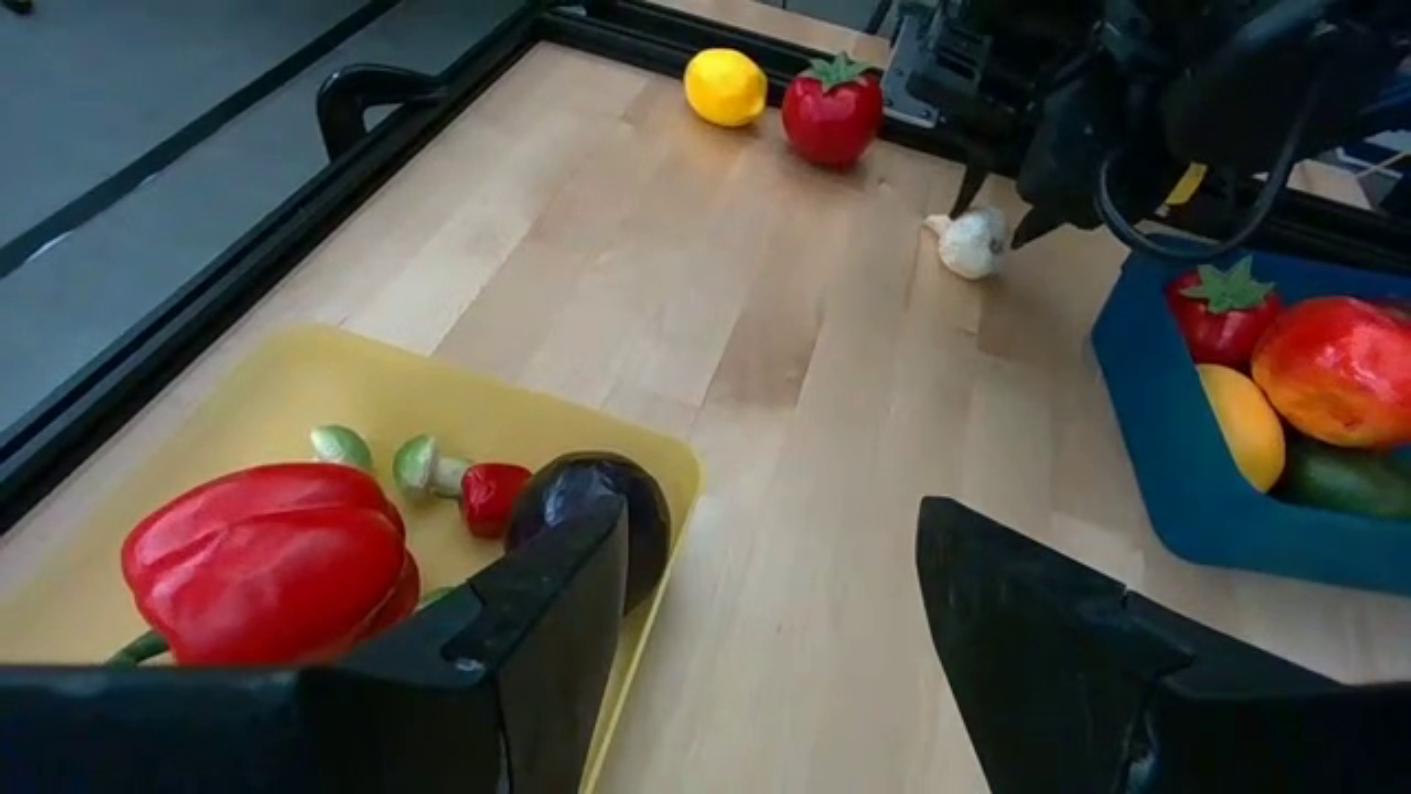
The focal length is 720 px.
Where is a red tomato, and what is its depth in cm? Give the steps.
Position in the image: (832, 111)
Opposite edges: (813, 164), (850, 55)
Size in pixels = sqrt((850 - 813)^2 + (164 - 55)^2) = 115 px
Actual size ≈ 7.8 cm
Distance from the camera = focal length * actual size / size in pixels = 720 * 7.8 / 115 = 48.8 cm
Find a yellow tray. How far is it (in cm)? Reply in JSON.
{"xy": [334, 384], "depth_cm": 34.5}
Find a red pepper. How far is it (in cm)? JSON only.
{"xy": [267, 561], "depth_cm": 22.2}
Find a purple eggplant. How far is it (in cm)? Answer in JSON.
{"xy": [585, 477], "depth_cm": 26.9}
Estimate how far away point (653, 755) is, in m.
0.27
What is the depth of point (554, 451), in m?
0.35
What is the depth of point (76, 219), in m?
1.51
